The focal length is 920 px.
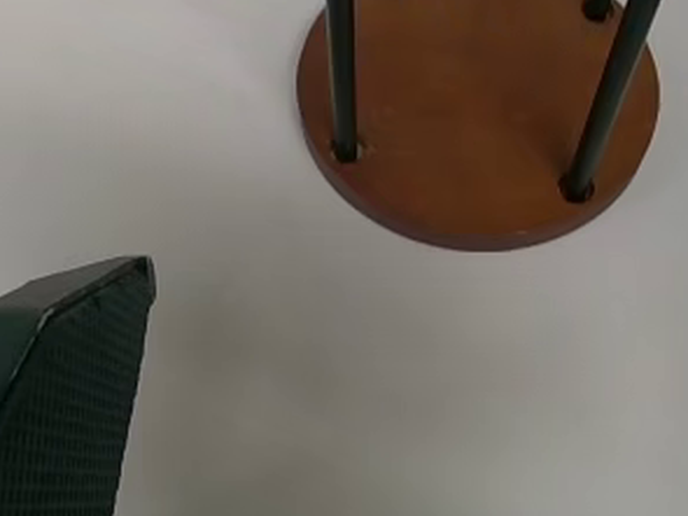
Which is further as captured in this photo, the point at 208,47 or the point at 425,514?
the point at 208,47

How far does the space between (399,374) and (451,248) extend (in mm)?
39

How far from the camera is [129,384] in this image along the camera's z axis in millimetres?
100

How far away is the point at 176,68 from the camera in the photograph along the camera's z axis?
286 mm

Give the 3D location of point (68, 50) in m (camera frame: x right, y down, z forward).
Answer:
(-0.087, -0.066, 0.291)

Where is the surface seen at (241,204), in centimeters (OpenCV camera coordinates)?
(-3.0, -1.6, 26.6)

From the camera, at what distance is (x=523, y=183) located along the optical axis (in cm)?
25.7

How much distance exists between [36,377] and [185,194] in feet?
0.647

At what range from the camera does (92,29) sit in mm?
294

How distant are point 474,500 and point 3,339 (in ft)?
0.562

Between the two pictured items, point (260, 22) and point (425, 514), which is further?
point (260, 22)

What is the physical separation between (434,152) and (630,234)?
0.060 metres

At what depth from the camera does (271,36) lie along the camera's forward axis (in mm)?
290

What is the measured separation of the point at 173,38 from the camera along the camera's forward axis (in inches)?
11.46

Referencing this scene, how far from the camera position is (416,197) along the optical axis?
0.840ft

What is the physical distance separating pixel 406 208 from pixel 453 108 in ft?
0.119

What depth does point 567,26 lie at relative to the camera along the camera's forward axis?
0.915 feet

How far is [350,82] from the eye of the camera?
22.6cm

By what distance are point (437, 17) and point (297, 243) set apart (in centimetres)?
8.5

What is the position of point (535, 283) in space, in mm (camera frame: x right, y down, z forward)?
(52, 7, 252)
